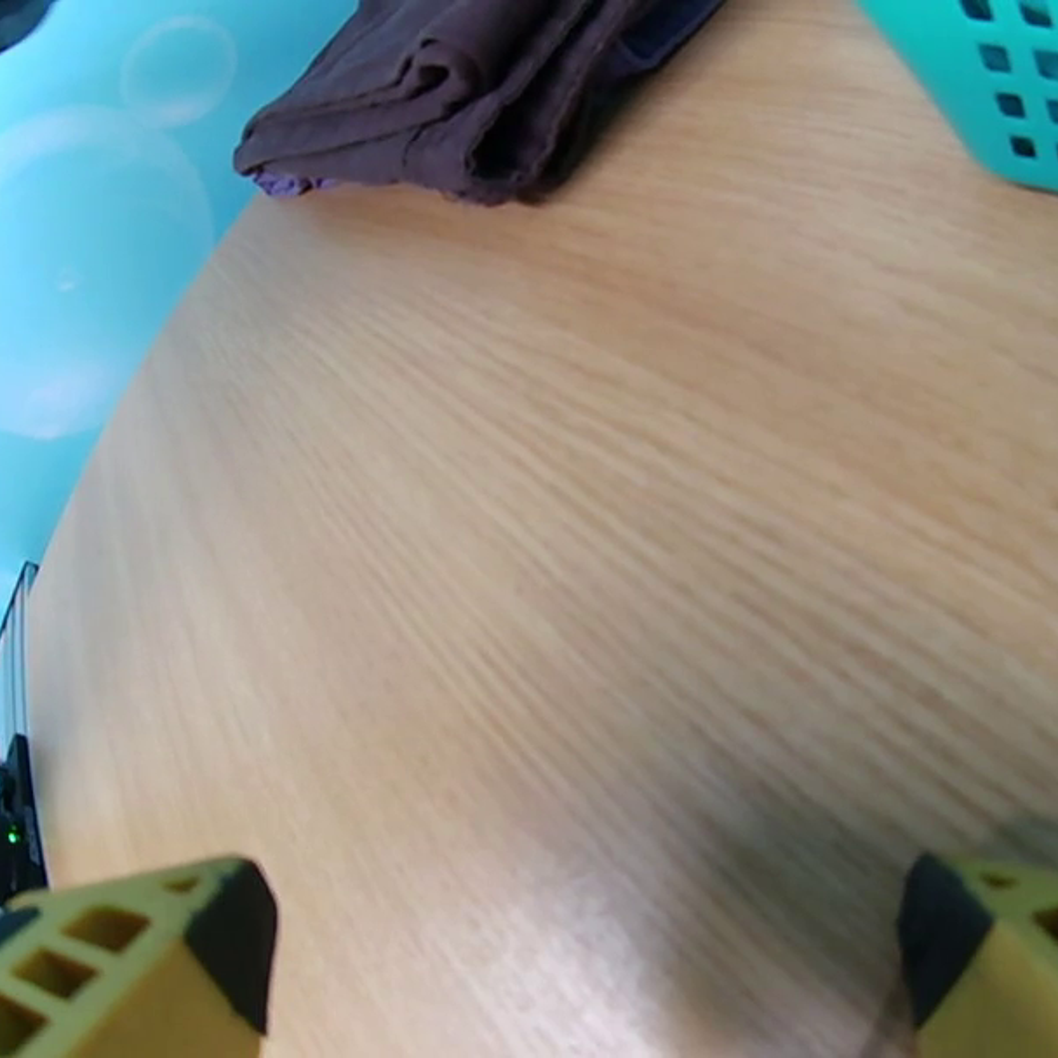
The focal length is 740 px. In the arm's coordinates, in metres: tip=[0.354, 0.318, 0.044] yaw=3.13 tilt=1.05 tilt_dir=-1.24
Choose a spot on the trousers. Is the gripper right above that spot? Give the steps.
Trousers: pixel (468, 79)
Where the gripper would land: (706, 904)
Offset right in the image ≈ -0.033 m
Offset up in the image ≈ 0.218 m
Image right, in the arm's axes = (cos(yaw), sin(yaw)) = (cos(3.13), sin(3.13)) = (-1.000, 0.012)
Image up, in the arm's axes = (-sin(yaw), cos(yaw)) = (-0.012, -1.000)
Move = offset right × image right + offset up × image up = -0.033 × (-1.000, 0.012) + 0.218 × (-0.012, -1.000) = (0.030, -0.218) m
Target = tip + move = (0.354, 0.318) + (0.030, -0.218) = (0.384, 0.100) m
Length of the move = √(0.030² + (-0.218)²) = 0.220 m
Lined up (within 0.02 m)? 0.220 ≥ 0.02, so no
